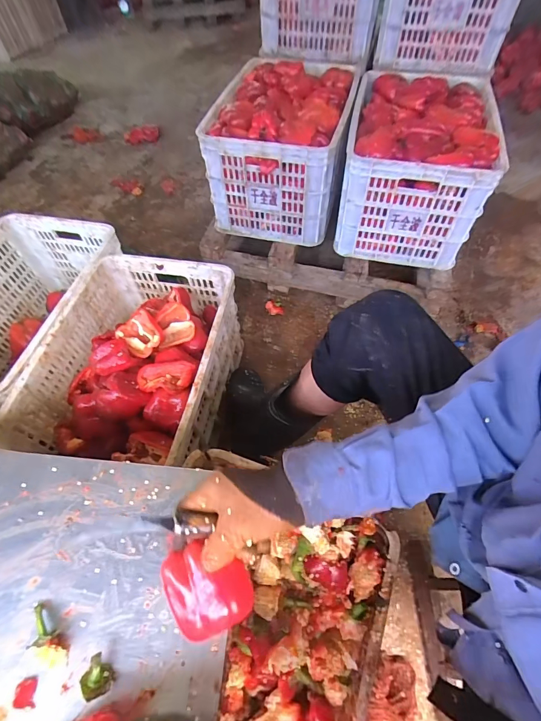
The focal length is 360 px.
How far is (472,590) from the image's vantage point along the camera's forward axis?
40.3 centimetres

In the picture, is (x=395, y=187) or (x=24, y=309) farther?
(x=24, y=309)

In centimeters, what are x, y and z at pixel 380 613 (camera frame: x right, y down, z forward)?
(14.9, 34.2, 48.4)

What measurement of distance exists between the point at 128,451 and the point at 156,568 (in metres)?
0.319

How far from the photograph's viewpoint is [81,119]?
71.33 inches

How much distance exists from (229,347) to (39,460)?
0.509 m

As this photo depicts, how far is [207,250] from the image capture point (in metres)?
1.109

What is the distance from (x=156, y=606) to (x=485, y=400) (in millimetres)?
432

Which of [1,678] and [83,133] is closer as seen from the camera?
[1,678]

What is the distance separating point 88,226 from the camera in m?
0.968

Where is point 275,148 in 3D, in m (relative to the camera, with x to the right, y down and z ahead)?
(0.011, -0.518, 0.874)

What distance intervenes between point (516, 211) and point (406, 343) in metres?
1.272

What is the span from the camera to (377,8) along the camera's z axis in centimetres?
104.0

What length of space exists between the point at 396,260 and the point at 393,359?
59.5cm

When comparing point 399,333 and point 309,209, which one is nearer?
point 399,333

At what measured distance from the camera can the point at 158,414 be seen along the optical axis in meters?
0.712

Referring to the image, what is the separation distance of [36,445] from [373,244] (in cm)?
96.4

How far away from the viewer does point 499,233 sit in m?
1.374

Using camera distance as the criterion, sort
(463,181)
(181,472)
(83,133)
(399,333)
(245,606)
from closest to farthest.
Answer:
1. (245,606)
2. (181,472)
3. (399,333)
4. (463,181)
5. (83,133)

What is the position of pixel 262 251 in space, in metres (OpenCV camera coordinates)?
(-0.027, -0.359, 1.184)

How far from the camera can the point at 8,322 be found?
1049 mm

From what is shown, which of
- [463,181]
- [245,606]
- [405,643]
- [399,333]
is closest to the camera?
[245,606]

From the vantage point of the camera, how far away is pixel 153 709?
1.203 ft
